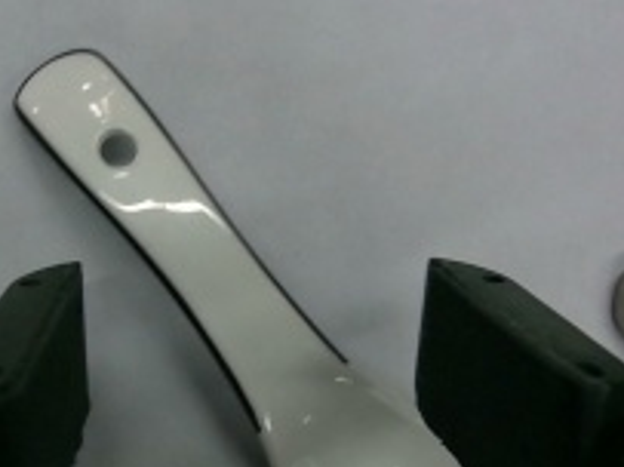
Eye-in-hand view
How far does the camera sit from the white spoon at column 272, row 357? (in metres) That's 0.114 m.
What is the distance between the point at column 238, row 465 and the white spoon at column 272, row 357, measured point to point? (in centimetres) 2.0 cm
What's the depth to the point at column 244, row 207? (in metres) 0.117 m from the camera.
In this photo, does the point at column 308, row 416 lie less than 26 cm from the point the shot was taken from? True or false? true
